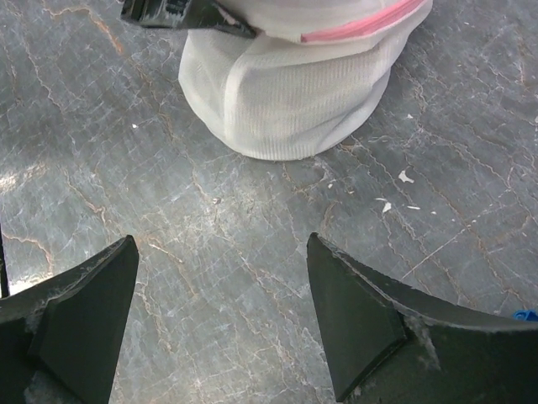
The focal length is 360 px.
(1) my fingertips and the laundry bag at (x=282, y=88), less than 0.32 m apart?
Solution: Yep
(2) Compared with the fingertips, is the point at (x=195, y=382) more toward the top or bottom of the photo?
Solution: Bottom
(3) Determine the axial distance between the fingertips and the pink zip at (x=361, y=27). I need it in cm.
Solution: 13.1 cm
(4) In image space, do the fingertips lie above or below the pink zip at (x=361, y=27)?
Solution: Below
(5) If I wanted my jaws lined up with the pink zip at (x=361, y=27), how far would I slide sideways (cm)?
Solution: 8.1 cm to the right
